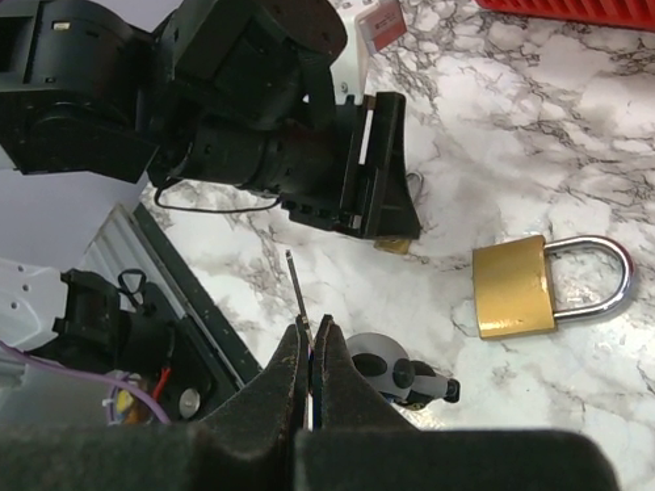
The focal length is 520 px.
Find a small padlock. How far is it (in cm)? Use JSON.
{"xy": [513, 296], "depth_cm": 34.3}
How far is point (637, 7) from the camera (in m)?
0.34
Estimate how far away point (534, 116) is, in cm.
39.6
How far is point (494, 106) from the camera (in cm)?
42.1
